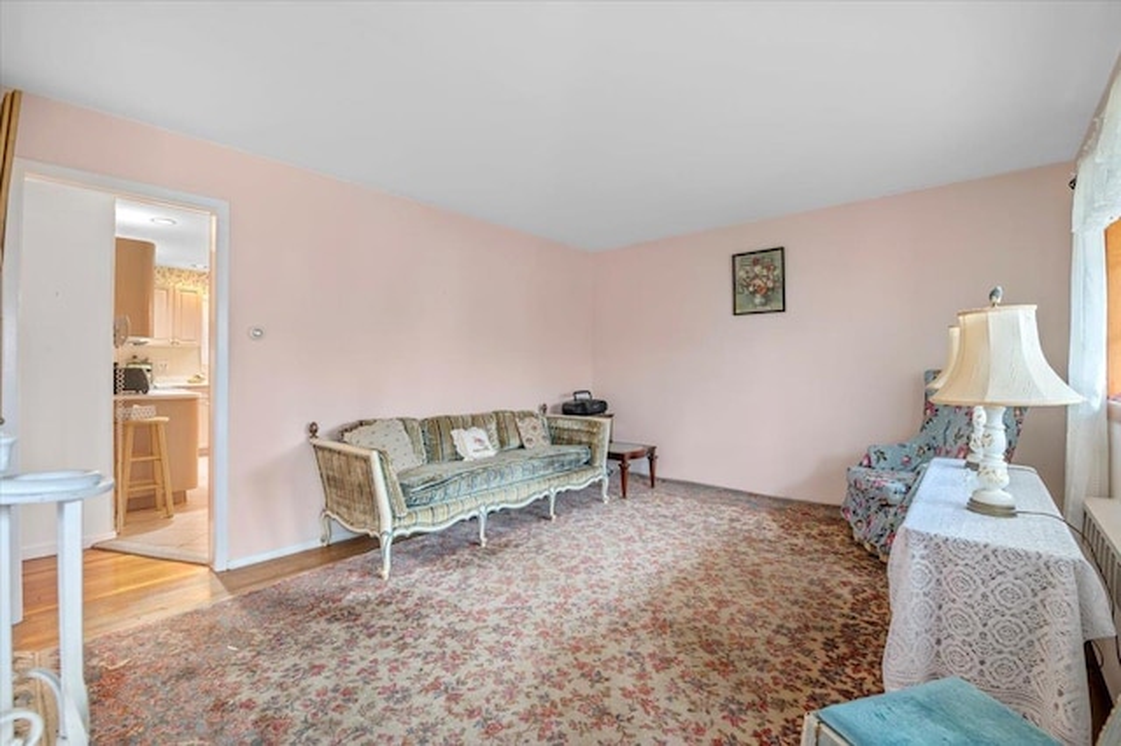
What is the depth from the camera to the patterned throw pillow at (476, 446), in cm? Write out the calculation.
Edge pixels: (452, 444), (495, 444)
True span parallel to the image plane ≈ 34.2 cm
Span in the image = 495 - 452 = 43 px
Focal length ≈ 460 px
Distance = focal length × true span / span in the image = 460 × 34.2 / 43 = 365.9 cm
